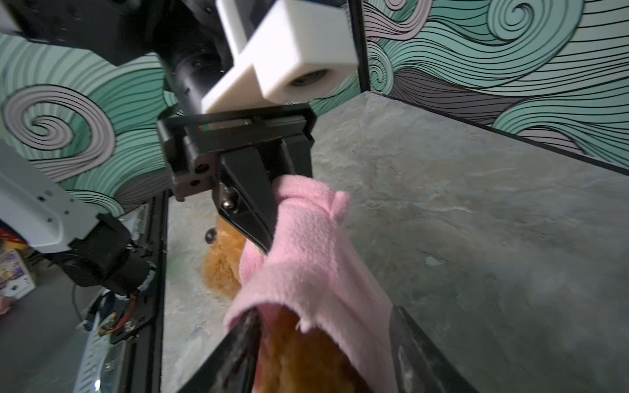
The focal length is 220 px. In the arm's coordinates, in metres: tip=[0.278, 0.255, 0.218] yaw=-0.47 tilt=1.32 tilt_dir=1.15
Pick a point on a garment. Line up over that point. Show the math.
Garment: pixel (306, 254)
Going straight down, the gripper lands at: (321, 319)
Offset right in the picture: about -0.002 m
Offset up in the picture: about 0.017 m
Picture right, in the arm's axes = (cos(yaw), sin(yaw)) = (cos(-0.47), sin(-0.47)) = (0.892, -0.453)
Picture up, in the arm's axes = (-sin(yaw), cos(yaw)) = (0.453, 0.892)
Move = offset right * picture right + offset up * picture up = -0.002 * (0.892, -0.453) + 0.017 * (0.453, 0.892) = (0.006, 0.016) m
Goal = tip + move = (0.278, 0.255) + (0.006, 0.016) = (0.284, 0.271) m
Length of the move = sqrt(0.006^2 + 0.016^2) = 0.017 m
Lined up to begin with (within 0.02 m)? 0.017 < 0.02, so yes
